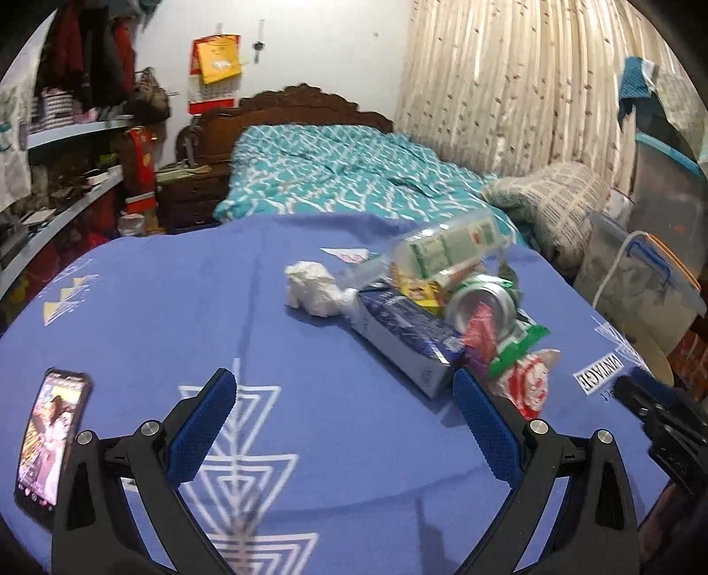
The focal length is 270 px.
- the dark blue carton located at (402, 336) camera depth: 21.8 cm
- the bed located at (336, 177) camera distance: 107.8 cm
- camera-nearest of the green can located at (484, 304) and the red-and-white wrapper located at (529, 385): the red-and-white wrapper
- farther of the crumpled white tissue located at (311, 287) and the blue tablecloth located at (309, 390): the crumpled white tissue
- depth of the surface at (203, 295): 29.9 cm
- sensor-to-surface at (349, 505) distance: 13.8 cm
